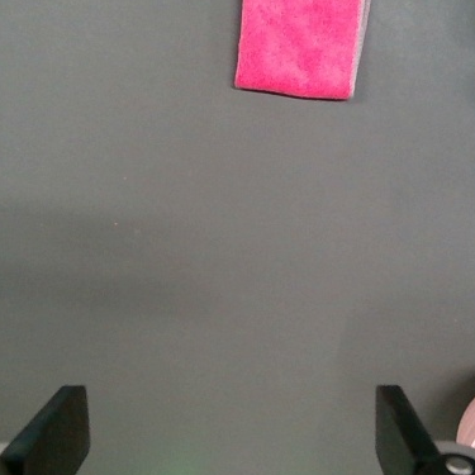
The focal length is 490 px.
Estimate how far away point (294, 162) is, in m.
0.52
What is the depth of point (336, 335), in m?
0.58
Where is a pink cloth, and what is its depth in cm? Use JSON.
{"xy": [305, 15], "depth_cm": 47.5}
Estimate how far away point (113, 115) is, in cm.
51.5
